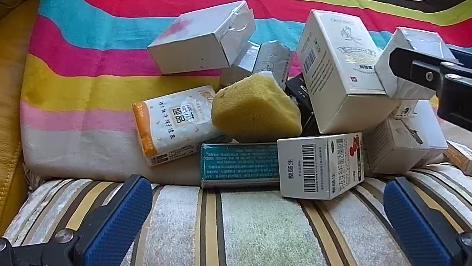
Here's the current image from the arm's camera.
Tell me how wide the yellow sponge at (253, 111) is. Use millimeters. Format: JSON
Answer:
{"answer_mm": 66}
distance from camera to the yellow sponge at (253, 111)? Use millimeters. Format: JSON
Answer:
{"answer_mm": 193}
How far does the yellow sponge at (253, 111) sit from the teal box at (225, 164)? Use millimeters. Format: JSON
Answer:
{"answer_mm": 44}
